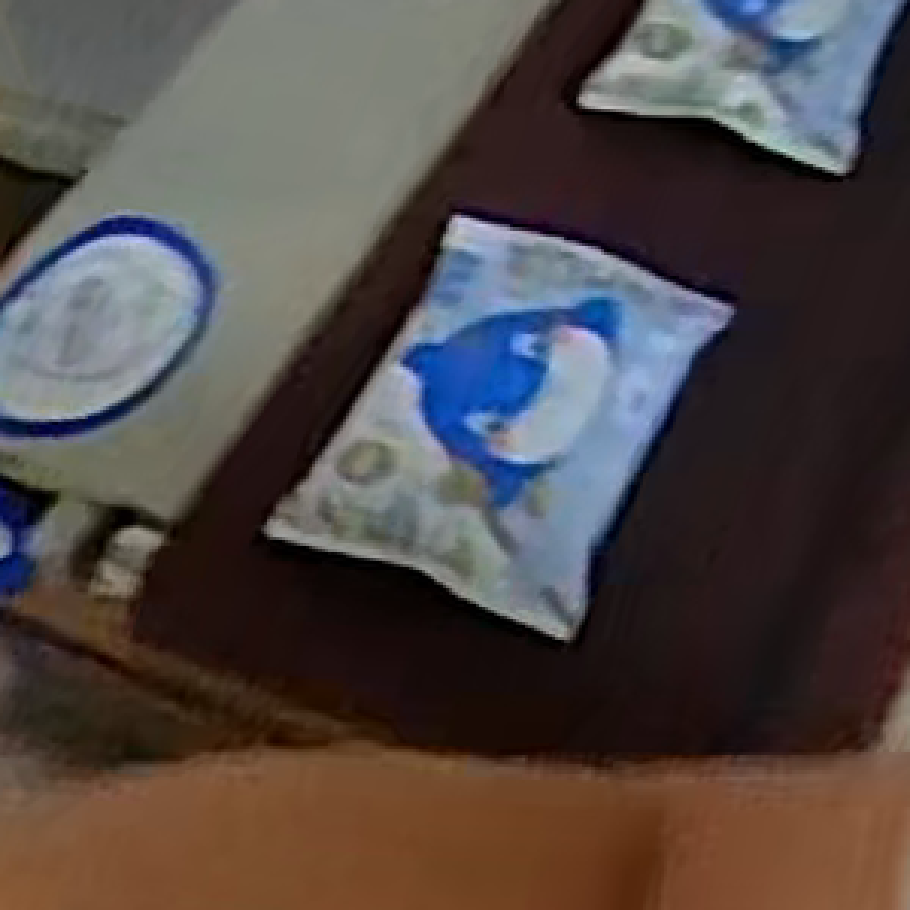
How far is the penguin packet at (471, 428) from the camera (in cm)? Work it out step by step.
Edges: (586, 242), (425, 579)
Actual size ≈ 10.8 cm
Size in the image = √((586 − 425)² + (579 − 242)²) = 373 px
Focal length ≈ 2230 px
Depth = focal length × actual size ÷ size in the image = 2230 × 10.8 ÷ 373 = 64.6 cm
